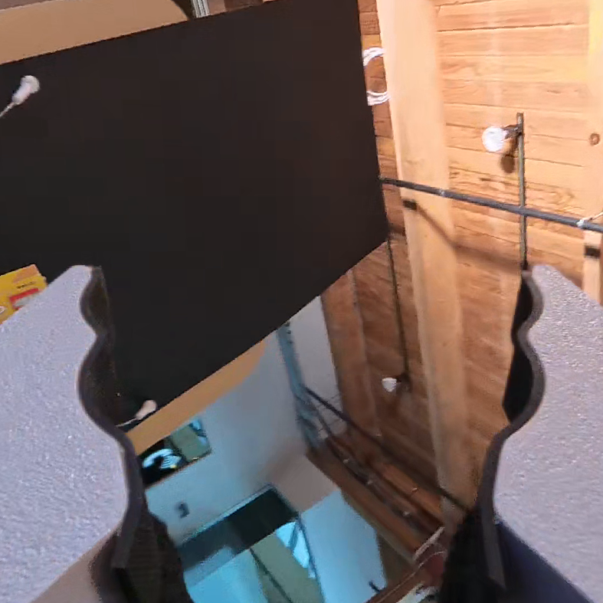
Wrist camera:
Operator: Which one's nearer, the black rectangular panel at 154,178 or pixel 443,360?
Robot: In this photo, of the black rectangular panel at 154,178 and pixel 443,360, the one closer to the camera is the black rectangular panel at 154,178.
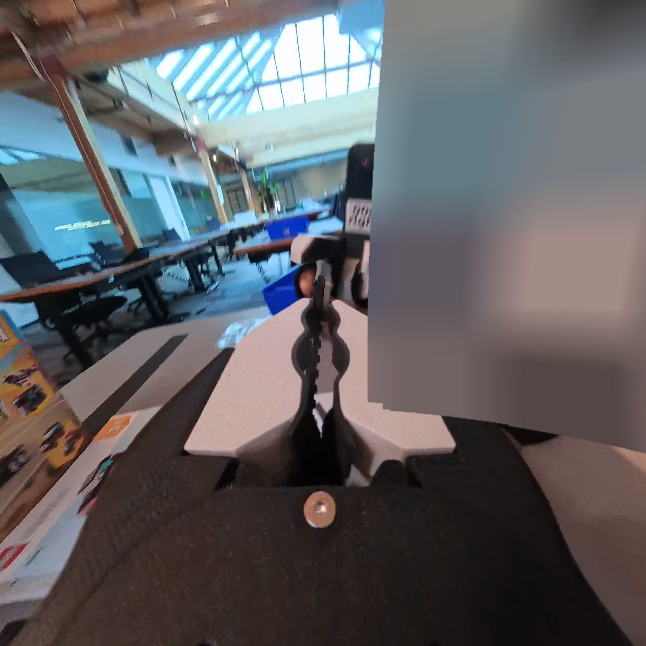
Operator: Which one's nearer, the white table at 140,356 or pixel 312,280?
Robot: In this photo, of the white table at 140,356 and pixel 312,280, the one closer to the camera is pixel 312,280.
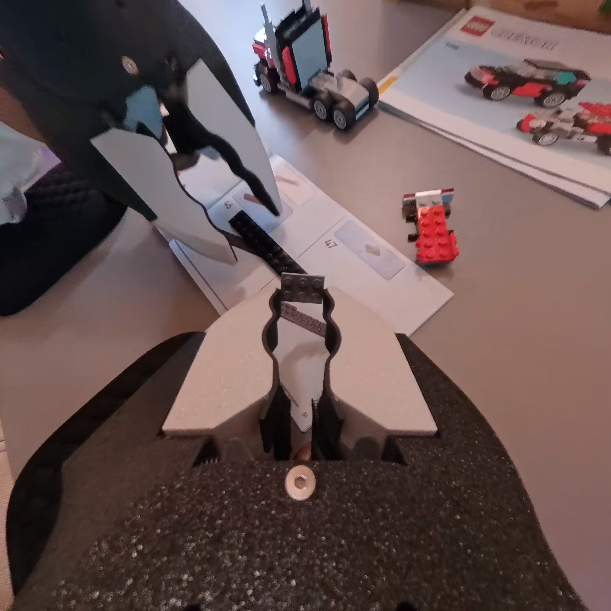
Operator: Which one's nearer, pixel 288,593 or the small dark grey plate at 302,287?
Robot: In this photo, of pixel 288,593 and the small dark grey plate at 302,287, the one closer to the camera is pixel 288,593.
